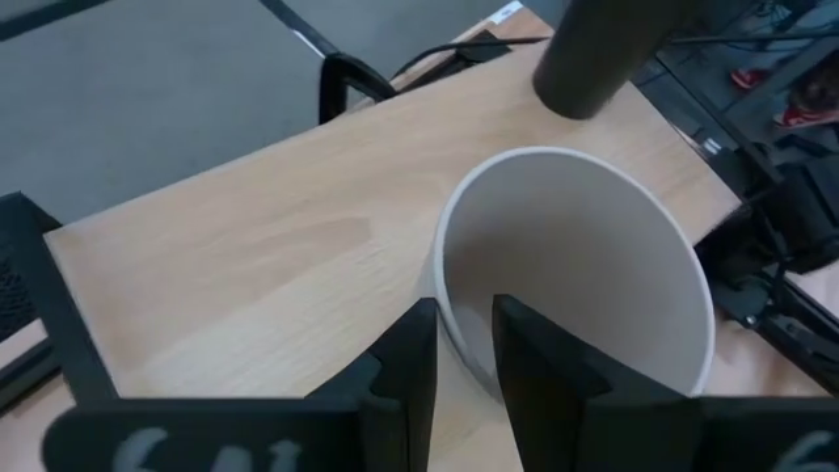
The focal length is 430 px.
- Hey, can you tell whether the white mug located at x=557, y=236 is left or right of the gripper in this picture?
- right
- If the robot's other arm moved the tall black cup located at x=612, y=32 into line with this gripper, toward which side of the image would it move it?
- left
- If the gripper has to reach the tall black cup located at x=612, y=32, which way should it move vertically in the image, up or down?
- up
